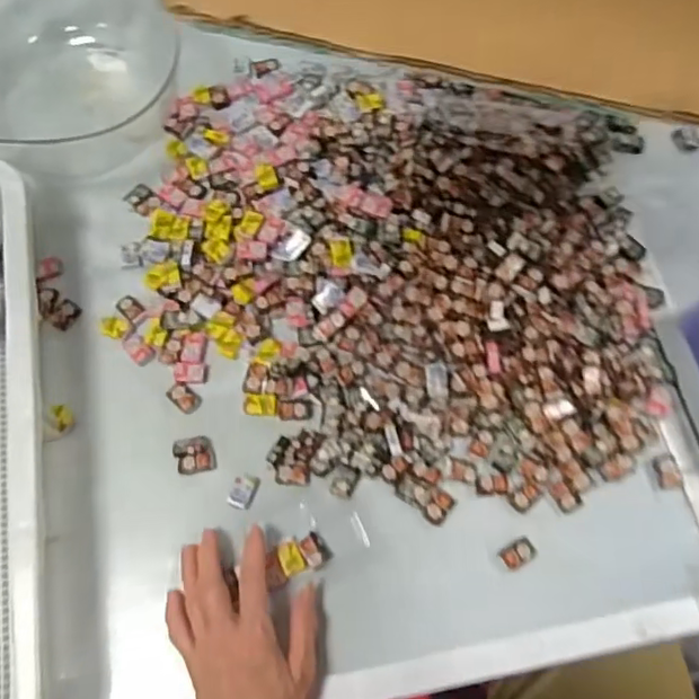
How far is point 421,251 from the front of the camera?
57.7cm

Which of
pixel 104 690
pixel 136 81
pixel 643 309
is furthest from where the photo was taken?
pixel 136 81

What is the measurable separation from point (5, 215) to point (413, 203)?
350mm

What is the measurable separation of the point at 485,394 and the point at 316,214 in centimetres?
22.8

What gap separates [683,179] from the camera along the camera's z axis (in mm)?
616

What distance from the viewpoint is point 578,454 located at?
0.515 metres

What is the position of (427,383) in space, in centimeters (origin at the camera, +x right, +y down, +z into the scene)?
(6.6, 2.9, 54.1)

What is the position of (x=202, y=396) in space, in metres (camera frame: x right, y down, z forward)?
(-0.125, 0.040, 0.548)

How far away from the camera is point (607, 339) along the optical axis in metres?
0.546

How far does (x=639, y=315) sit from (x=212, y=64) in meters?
0.491

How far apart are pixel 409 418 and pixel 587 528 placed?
0.163 m

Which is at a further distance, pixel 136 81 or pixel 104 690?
pixel 136 81

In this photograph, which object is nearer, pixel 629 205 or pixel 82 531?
pixel 82 531

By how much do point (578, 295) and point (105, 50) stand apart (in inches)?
20.93

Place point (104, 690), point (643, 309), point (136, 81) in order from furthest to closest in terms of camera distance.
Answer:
point (136, 81), point (643, 309), point (104, 690)

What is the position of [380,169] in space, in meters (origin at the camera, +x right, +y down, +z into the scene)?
(0.029, -0.168, 0.600)

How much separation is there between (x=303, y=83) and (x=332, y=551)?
458 millimetres

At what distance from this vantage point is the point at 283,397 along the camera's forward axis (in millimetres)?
543

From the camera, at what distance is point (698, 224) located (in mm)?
606

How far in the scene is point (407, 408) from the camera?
1.735 feet

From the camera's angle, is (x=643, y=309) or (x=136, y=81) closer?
(x=643, y=309)

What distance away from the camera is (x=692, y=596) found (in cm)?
49.1

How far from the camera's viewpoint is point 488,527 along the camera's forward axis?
19.86 inches
